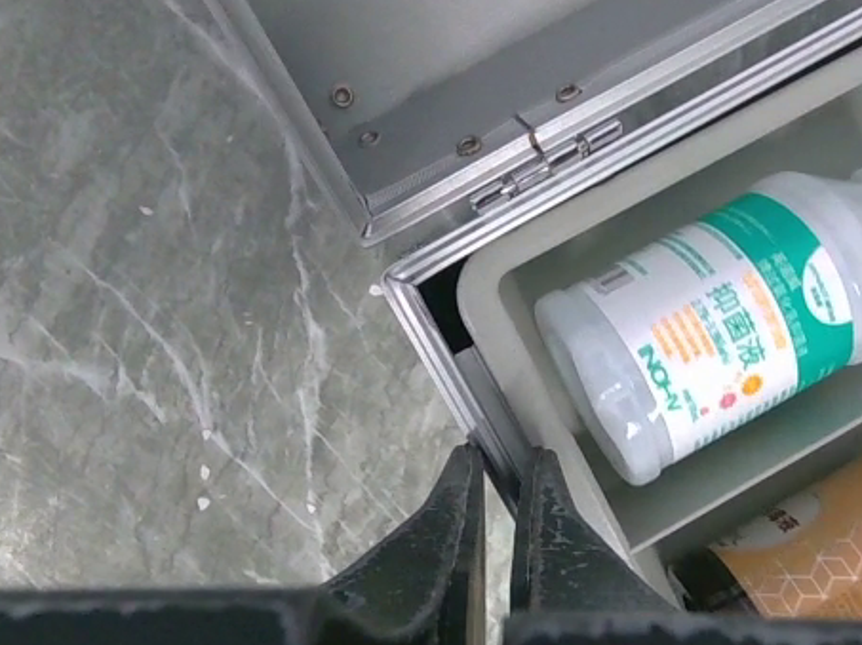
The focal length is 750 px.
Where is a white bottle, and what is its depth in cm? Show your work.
Position in the image: (771, 293)
Endpoints: (733, 203), (829, 374)
Size in the image = √((829 - 733)² + (374 - 203)²) = 196 px
Actual size ≈ 4.1 cm
Distance = focal length × actual size / size in the image = 750 × 4.1 / 196 = 15.7 cm
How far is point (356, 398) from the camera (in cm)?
25.6
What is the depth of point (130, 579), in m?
0.251
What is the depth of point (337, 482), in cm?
25.9
